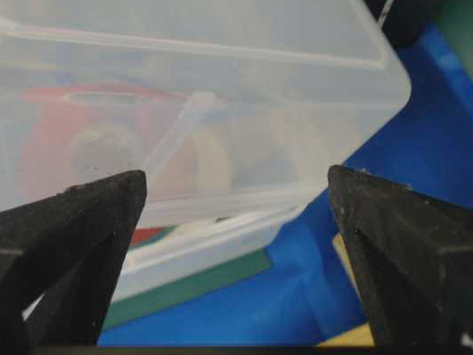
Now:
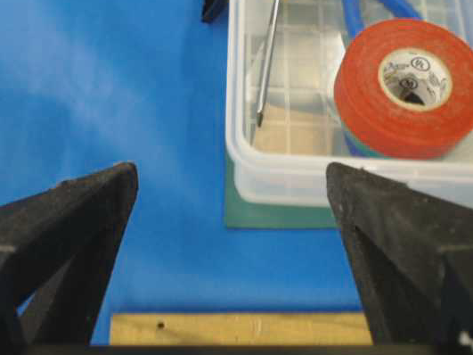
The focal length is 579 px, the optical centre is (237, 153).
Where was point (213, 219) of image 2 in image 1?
out of view
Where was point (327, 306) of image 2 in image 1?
out of view
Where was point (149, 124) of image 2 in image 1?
out of view
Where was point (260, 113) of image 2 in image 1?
hidden
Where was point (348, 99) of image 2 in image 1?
hidden
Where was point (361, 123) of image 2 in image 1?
hidden
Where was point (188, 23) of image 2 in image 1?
out of view
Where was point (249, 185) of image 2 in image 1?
hidden
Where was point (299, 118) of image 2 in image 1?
hidden
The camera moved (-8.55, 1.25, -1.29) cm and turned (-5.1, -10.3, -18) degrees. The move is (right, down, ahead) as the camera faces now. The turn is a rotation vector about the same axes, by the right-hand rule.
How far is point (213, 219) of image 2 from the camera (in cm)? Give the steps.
Match in image 1: out of view, so can't triangulate
Depth by eye ≈ 33.5 cm
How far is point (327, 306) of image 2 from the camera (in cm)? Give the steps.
Match in image 1: out of view, so can't triangulate
Depth by eye ≈ 31.7 cm
